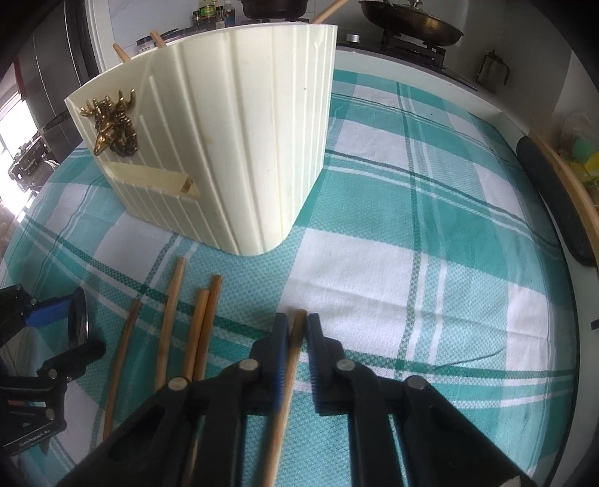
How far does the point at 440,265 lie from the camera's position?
143mm

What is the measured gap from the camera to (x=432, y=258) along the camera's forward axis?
0.146m

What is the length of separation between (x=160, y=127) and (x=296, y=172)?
0.076 meters

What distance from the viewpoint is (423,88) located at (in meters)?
0.318

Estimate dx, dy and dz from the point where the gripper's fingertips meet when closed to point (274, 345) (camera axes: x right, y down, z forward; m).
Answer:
(-0.010, 0.001, -0.035)

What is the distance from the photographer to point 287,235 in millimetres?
152

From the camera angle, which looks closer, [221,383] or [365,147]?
[221,383]

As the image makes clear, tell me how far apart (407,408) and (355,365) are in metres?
0.027

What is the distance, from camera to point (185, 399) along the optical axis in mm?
59

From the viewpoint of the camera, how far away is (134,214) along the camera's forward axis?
156 mm

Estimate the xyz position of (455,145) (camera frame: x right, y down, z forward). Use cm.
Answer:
(22.1, -15.8, 23.2)

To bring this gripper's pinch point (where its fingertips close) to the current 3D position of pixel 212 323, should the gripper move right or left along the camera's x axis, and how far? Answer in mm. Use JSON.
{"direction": "left", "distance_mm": 49}

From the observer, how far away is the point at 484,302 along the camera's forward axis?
0.128 meters

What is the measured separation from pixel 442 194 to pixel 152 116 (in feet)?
0.742

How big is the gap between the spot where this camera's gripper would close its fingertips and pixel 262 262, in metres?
0.044

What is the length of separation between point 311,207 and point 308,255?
0.041 m

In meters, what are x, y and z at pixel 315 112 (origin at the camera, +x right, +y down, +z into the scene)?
(0.011, -0.083, 0.111)

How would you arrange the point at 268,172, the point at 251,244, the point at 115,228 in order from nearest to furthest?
the point at 268,172 → the point at 251,244 → the point at 115,228

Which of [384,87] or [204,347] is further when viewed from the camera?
[384,87]

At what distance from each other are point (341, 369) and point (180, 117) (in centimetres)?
10.8

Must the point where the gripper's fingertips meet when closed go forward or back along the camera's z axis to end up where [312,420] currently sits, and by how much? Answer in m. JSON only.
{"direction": "back", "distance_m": 0.030}

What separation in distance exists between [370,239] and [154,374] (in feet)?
0.546

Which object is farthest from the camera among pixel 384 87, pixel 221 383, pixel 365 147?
pixel 384 87

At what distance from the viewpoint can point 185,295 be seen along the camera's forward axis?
0.435 ft

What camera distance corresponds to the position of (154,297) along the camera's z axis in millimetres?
131

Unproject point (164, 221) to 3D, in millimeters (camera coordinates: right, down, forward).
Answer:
(-94, -27, 143)

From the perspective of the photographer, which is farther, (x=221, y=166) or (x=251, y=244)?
(x=251, y=244)
